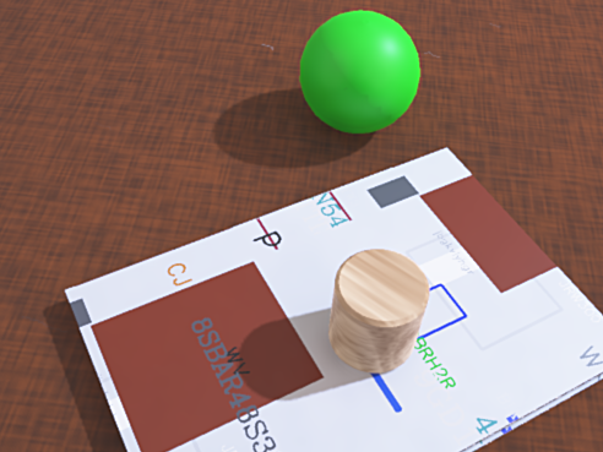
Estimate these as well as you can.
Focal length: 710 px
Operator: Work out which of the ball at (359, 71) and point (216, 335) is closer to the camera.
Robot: Point (216, 335).
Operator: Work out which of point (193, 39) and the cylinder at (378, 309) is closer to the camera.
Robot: The cylinder at (378, 309).
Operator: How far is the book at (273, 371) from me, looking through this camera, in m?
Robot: 0.250 metres.
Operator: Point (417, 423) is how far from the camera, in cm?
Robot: 23.9 centimetres.
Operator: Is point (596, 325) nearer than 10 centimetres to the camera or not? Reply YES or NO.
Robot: NO.
